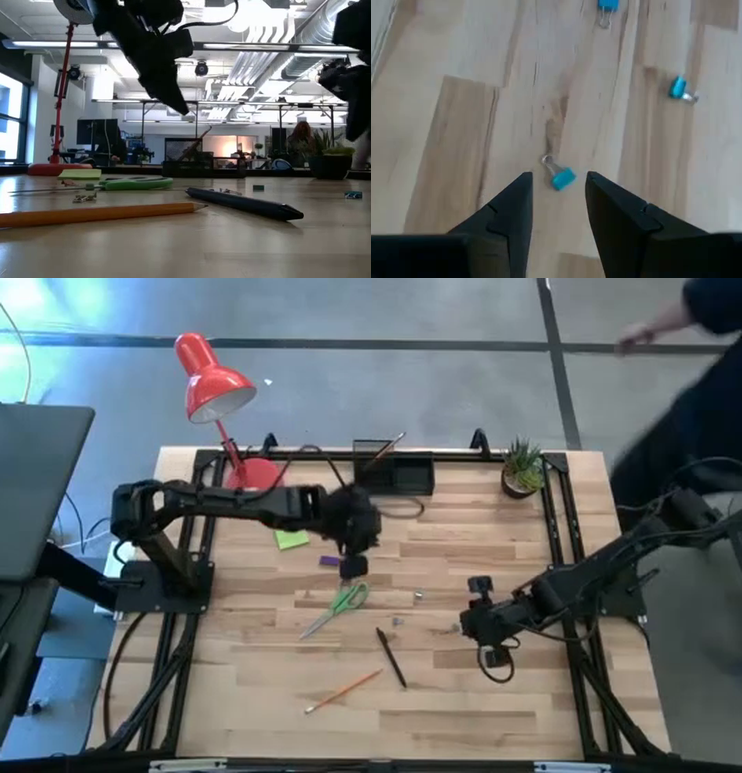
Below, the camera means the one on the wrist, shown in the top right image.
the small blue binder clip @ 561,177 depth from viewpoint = 17.0 centimeters
